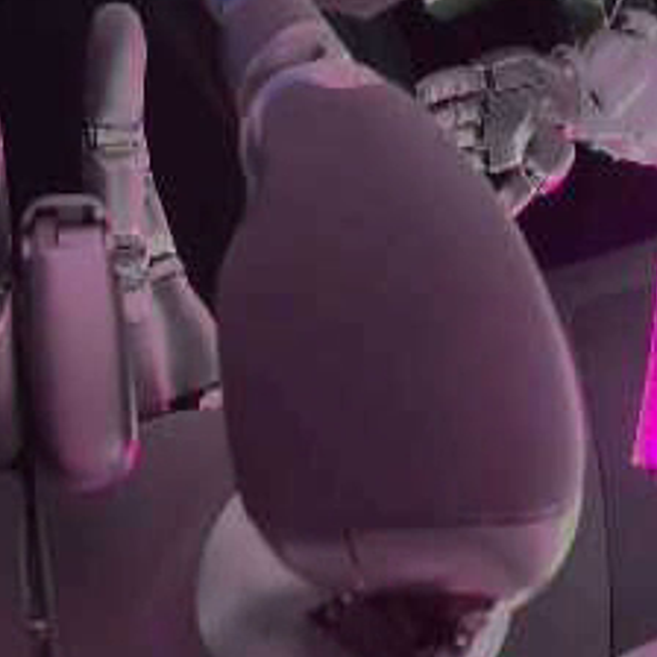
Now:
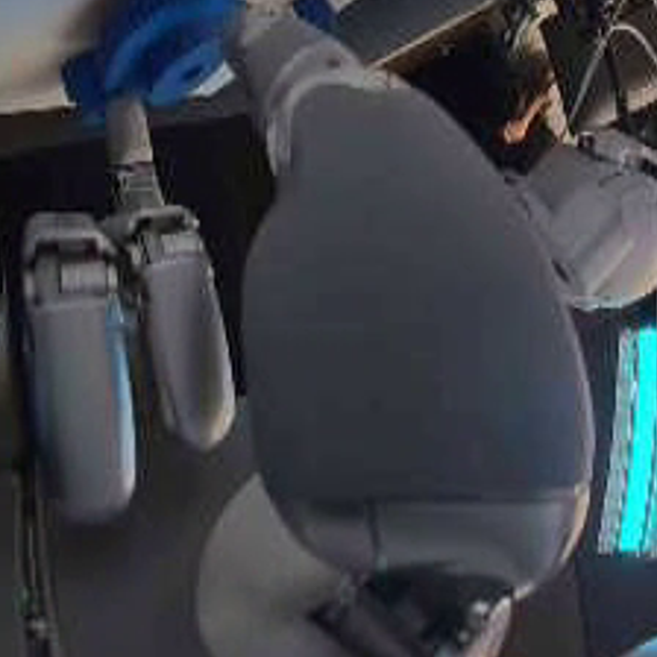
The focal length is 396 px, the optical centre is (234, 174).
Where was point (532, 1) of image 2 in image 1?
out of view
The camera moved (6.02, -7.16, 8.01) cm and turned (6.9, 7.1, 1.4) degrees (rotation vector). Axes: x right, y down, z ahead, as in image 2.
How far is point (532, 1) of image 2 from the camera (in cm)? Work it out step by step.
Match in image 1: out of view, so can't triangulate
Depth by eye ≈ 102.0 cm
